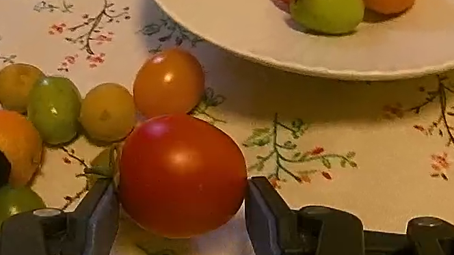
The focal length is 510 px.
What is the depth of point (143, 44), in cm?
28.0
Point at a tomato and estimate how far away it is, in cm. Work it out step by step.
Position in the image: (182, 173)
Endpoints: (156, 235), (204, 121)
Apparent span = sqrt((204 - 156)^2 + (235 - 121)^2) = 124 px
Real span ≈ 3.4 cm
Distance from the camera = focal length * real span / apparent span = 510 * 3.4 / 124 = 14.0 cm
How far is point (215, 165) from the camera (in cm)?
13.3
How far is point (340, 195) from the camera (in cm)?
18.4
